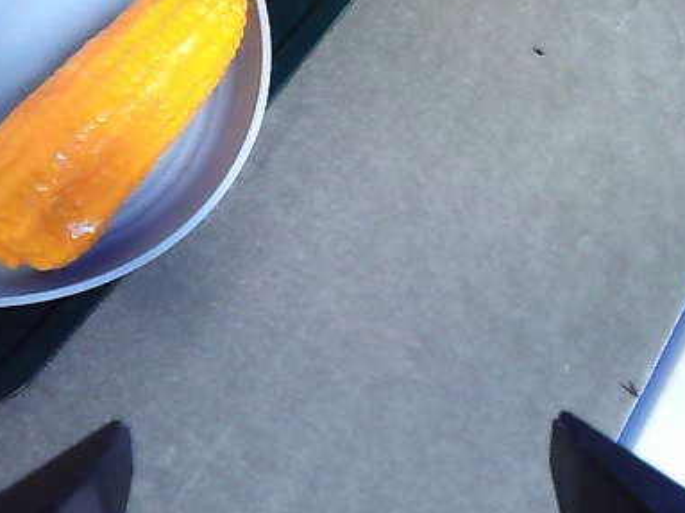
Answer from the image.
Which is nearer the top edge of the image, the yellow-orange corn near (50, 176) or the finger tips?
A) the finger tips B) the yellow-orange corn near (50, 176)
B

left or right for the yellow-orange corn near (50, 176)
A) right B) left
B

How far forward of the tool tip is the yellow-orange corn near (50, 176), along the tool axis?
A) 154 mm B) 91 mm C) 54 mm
A

